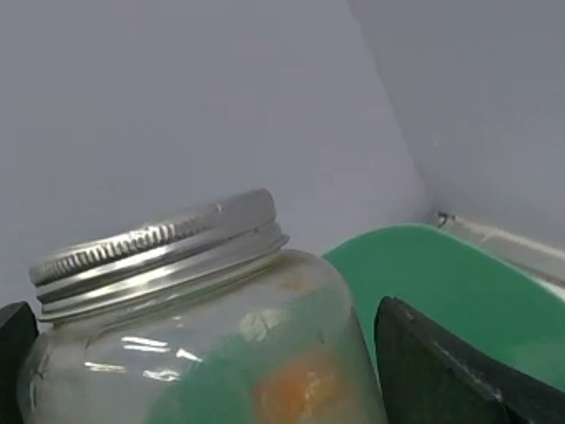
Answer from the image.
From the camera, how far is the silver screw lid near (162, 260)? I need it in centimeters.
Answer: 12.8 cm
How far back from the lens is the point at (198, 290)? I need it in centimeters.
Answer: 12.8 cm
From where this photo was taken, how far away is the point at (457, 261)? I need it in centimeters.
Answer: 37.5 cm
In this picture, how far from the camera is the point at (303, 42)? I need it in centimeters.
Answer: 61.2 cm
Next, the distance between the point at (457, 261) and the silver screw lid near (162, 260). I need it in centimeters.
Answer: 27.6 cm
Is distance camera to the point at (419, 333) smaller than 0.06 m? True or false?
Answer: false
